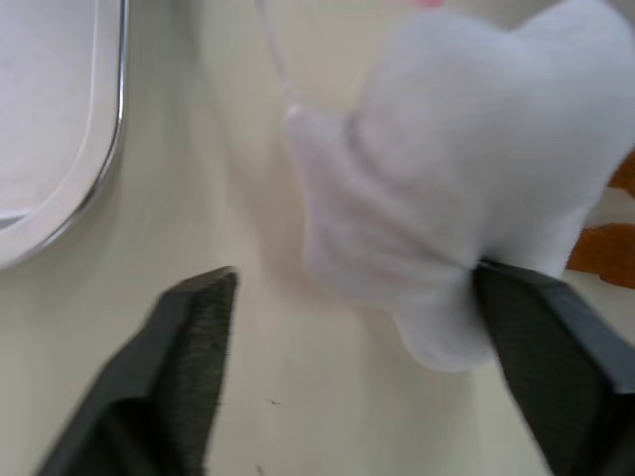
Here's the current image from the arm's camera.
The spot at pixel column 230, row 180 vs the spot at pixel column 351, row 184: is the first one nearer the camera? Yes or no?
no
Which of the spot at pixel column 438, row 307 or the spot at pixel column 537, row 63 is the shorter distance from the camera? Reply in plain English.
The spot at pixel column 537, row 63 is the nearer one.
is the spot at pixel column 365, row 192 closer than 6.7 cm to the camera
Yes or no?
no
what is distance between the spot at pixel column 537, row 63 and the spot at pixel column 230, row 180
Reply in plain English.
I get 9.5 cm.
The spot at pixel column 244, row 198 is it farther from camera than the spot at pixel column 480, row 286? Yes or no?
yes
